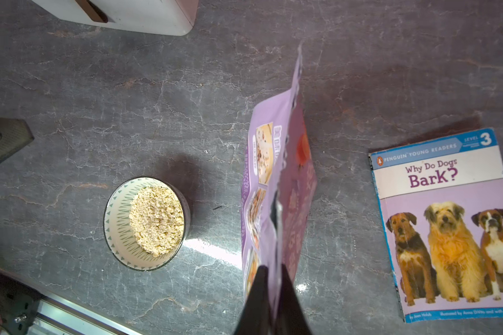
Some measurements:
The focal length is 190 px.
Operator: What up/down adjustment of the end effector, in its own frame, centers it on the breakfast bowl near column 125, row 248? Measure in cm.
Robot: 12.6 down
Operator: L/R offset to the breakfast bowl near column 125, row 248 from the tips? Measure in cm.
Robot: 20.2 to the left
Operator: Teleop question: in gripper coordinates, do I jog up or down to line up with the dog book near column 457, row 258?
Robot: down
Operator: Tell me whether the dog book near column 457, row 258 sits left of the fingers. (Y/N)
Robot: N
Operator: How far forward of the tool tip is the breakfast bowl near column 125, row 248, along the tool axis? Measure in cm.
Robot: 12.8
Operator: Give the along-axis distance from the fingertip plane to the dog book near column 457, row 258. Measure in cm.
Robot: 12.0
